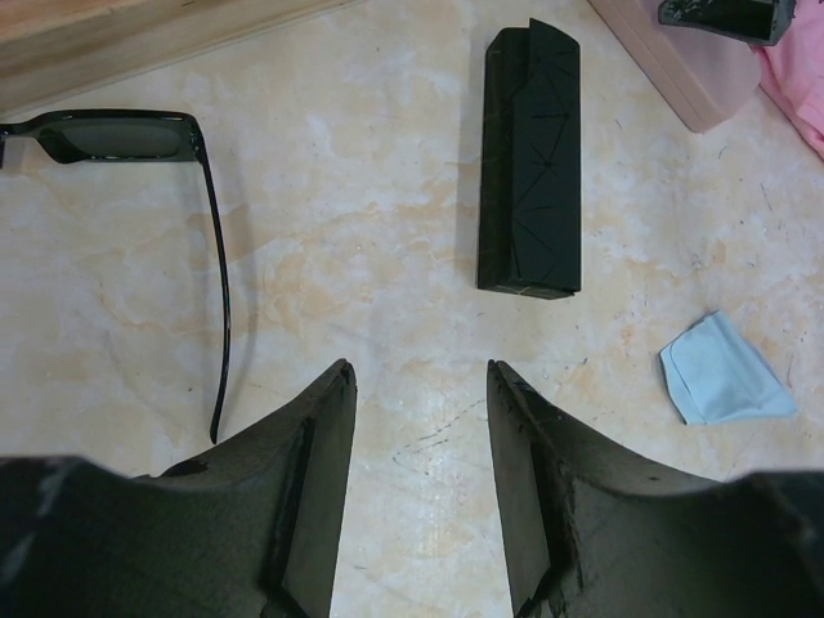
Input: Tell me the sideways offset of the light blue cloth at pixel (719, 379) relative to the end effector. Reply in plain English.
Output: Approximately 8.4 inches to the right.
Input: Forward gap along the gripper's pointing direction between gripper tips and the light blue cloth at pixel (719, 379)? Reply in plain English.
Output: About 4.4 inches, forward only.
